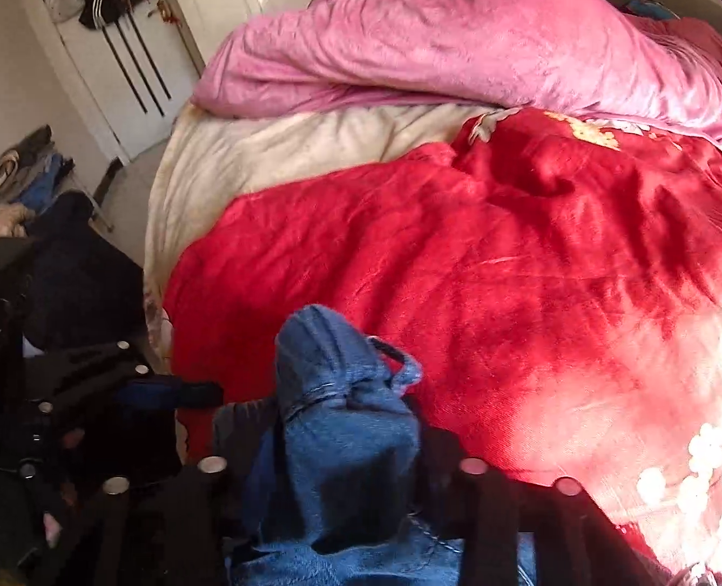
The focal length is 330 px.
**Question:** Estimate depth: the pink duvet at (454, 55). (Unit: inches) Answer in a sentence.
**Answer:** The pink duvet at (454, 55) lies at roughly 9.9 in from the camera.

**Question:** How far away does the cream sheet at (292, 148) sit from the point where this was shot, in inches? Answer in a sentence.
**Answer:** Along the camera's viewing axis, the cream sheet at (292, 148) is 12.1 in out.

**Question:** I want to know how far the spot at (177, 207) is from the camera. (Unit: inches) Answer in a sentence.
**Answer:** Measured from the camera, the spot at (177, 207) is 12.4 in away.

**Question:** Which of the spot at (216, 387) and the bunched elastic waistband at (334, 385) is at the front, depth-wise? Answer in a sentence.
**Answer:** The spot at (216, 387) and the bunched elastic waistband at (334, 385) differ in depth, and the closer of them is the bunched elastic waistband at (334, 385).

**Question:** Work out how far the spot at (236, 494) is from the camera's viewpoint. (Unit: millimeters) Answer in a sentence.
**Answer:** Seen from the camera, the spot at (236, 494) lies at a depth of 65 mm.

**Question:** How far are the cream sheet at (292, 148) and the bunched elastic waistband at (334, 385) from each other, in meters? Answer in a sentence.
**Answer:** Taking depth into account, the cream sheet at (292, 148) and the bunched elastic waistband at (334, 385) are 0.284 m apart.

